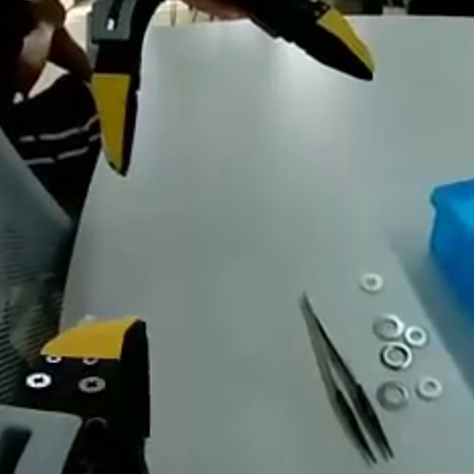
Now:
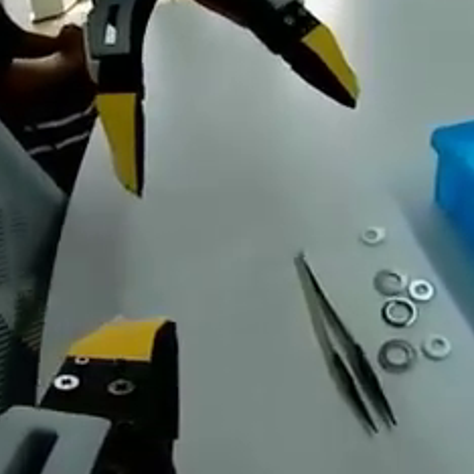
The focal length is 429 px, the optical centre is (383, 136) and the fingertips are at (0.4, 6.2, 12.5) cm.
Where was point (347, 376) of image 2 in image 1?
[349, 411]
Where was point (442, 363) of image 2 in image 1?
[434, 403]
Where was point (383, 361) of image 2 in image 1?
[382, 400]
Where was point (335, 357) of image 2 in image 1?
[338, 394]
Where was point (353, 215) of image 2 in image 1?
[352, 261]
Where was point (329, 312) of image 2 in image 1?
[332, 353]
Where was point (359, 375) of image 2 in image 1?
[360, 411]
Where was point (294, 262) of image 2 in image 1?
[299, 304]
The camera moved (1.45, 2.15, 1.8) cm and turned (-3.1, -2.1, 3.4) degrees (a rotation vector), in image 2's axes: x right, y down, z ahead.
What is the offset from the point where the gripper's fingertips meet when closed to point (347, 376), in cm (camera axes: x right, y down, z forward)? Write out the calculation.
Match in image 1: (349, 411)
Lens distortion: significant, but it mostly cancels in the depth
With the camera's turn undone = (349, 411) rotated by (3.1, 2.1, -3.4) degrees = (381, 380)
Disparity in x = 381 - 347 = 34 px
Pixels from centre = 381 - 383 = -2 px
Depth = (focal length × move right - pixels from centre × move ahead) / disparity = (429 × 1.45 - (-2) × 1.8) / 34 = (622.05 - (-3.6)) / 34 = 625.65 / 34 = 18.4 cm
Right of the camera ≈ -1.7 cm
Down from the camera ≈ 11.6 cm
Offset = (right, down, depth) - fingertips = (-1.7, 11.6, 18.4) - (0.4, 6.2, 12.5) = (-2.1, 5.4, 5.9) cm
If I closed now, would that point be between the fingertips? no
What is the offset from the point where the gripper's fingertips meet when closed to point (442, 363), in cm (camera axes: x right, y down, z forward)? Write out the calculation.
Match in image 1: (434, 403)
Lens distortion: too large to triangulate
Depth by eye ≈ 19.4 cm
Right of the camera ≈ 3.0 cm
Down from the camera ≈ 11.5 cm
Offset = (right, down, depth) - fingertips = (3.0, 11.5, 19.4) - (0.4, 6.2, 12.5) = (2.6, 5.3, 6.9) cm
If I closed now, would that point be between the fingertips? no
